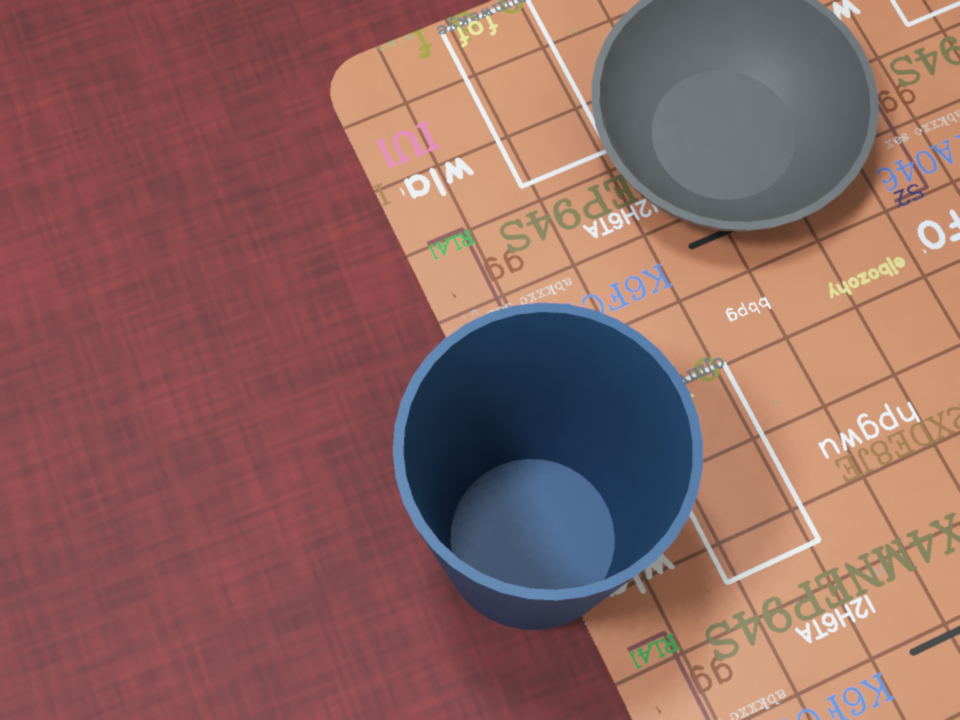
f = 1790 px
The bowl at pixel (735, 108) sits 672 mm from the camera.
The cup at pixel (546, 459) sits 624 mm from the camera.
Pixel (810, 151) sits 662 mm from the camera.
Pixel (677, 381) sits 521 mm from the camera.
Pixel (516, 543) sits 615 mm from the camera.
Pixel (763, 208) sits 651 mm from the camera.
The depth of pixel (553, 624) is 591 mm.
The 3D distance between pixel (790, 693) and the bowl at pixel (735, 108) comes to 218 mm.
